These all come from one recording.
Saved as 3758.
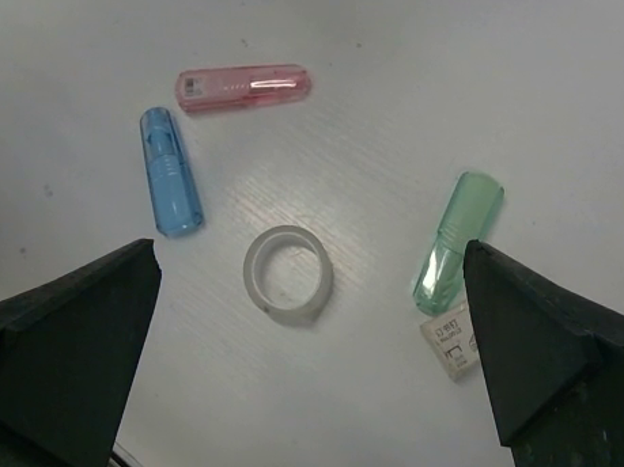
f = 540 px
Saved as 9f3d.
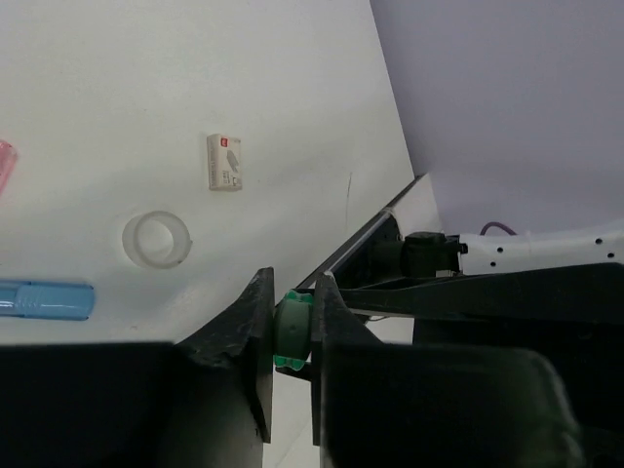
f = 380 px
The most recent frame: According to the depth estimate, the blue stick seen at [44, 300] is ten inches from the camera.
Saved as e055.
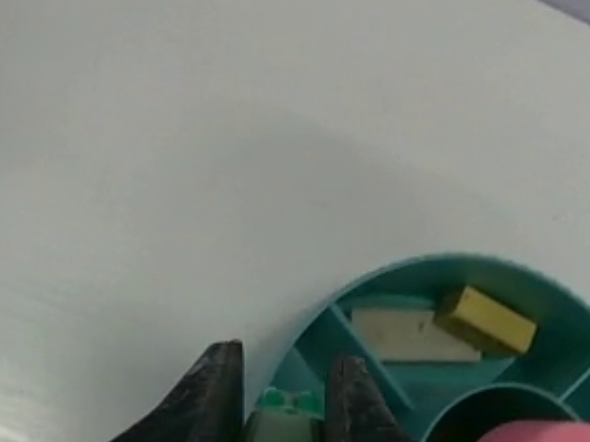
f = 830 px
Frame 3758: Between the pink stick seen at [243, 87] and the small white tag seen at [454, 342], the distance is eight inches.
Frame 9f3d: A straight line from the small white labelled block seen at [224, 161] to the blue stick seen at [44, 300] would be eight inches long.
